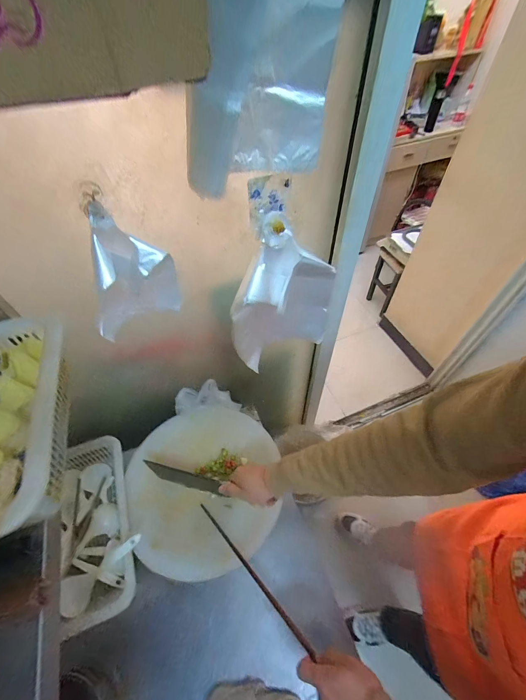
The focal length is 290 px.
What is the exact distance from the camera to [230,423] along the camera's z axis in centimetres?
78.4

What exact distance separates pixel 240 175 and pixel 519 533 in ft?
2.151

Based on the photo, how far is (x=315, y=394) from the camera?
112.1cm

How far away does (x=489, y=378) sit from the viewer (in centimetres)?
34.3

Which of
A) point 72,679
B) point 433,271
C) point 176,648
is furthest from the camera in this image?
point 433,271

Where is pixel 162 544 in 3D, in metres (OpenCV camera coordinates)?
(-0.213, 0.418, 0.597)

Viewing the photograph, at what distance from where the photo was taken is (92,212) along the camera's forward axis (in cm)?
38.5

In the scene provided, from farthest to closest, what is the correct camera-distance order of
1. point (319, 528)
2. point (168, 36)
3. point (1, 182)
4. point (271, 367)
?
point (319, 528)
point (271, 367)
point (1, 182)
point (168, 36)

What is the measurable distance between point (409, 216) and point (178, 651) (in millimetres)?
2436

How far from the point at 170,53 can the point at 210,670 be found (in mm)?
859

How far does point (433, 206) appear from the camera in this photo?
1461mm

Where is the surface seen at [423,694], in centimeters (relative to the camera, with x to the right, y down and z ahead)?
(53.0, 113.9, 89.5)

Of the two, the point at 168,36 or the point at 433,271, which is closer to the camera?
the point at 168,36

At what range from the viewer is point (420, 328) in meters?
1.996

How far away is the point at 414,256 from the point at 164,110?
5.519 feet

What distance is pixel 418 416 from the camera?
399 millimetres

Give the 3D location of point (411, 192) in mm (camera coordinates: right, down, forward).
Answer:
(1201, -1261, 2381)

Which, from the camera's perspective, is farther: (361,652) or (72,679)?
(361,652)

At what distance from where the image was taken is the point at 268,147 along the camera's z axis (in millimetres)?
420

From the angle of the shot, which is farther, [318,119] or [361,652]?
[361,652]

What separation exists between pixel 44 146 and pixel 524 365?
0.576 meters

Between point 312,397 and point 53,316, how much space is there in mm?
883

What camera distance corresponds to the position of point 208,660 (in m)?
0.514
